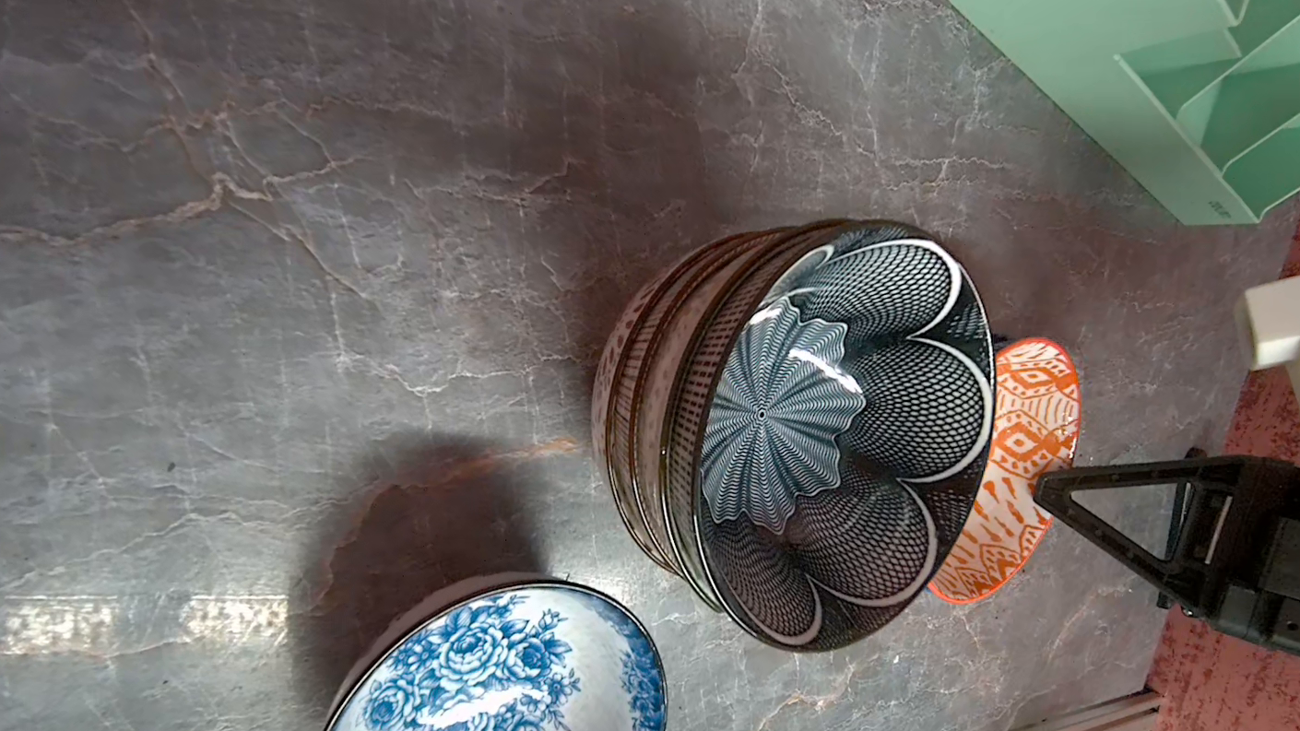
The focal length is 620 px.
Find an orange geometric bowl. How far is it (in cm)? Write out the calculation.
Pixel: (1034, 366)
Opposite edges: (978, 600), (1053, 342)
Apparent size = sqrt((1053 - 978)^2 + (600 - 342)^2) = 269 px
Physical size ≈ 11.8 cm
Distance from the camera = focal length * physical size / apparent size = 620 * 11.8 / 269 = 27.2 cm
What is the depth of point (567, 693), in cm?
24.9
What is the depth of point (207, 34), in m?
0.16
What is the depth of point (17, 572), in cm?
16.8
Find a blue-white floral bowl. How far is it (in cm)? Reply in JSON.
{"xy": [512, 708], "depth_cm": 24.6}
